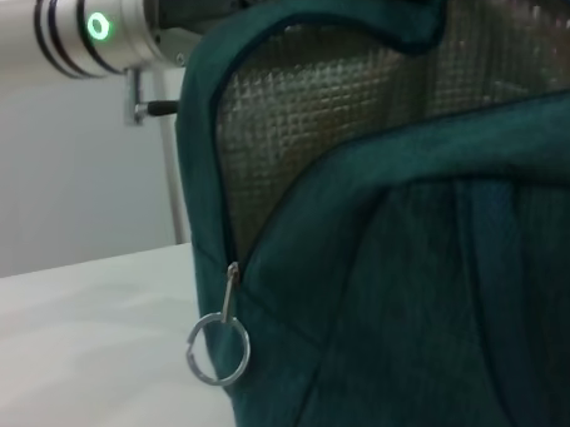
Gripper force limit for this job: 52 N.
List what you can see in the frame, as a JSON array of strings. ["teal fabric bag", "zipper pull", "metal ring", "white surface", "white robot-like arm with a glowing green ring", "crank handle"]
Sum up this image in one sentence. An open teal fabric bag with a silvery quilted lining sits close to the camera on a white surface, with a metal ring on its zipper pull.
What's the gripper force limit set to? The gripper force limit is 52 N.
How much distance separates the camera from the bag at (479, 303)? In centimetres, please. Roughly 26.5 cm from the viewpoint.
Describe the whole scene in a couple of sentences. A dark teal bag fills much of the view, unzipped enough to show a shiny, textured lining, and a metal ring hangs from its zipper pull. Behind it is a white cylindrical machine part with dark bands and a lit green ring, plus a small crank handle, against a pale background.
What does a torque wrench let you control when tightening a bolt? The torque applied to the bolt
